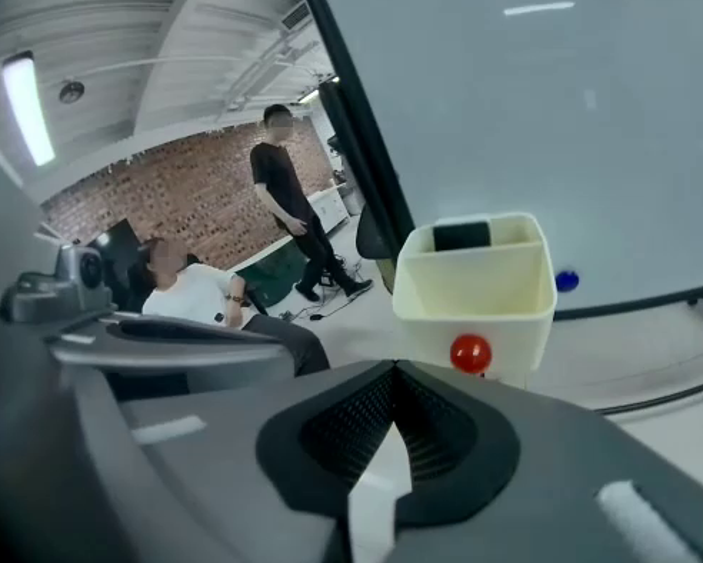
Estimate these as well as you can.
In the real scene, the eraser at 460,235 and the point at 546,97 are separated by 132 mm, point to point.
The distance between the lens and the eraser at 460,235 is 173 mm.
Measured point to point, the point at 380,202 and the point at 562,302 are 237 mm apart.
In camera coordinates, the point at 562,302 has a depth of 176 mm.
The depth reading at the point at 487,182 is 143 mm.
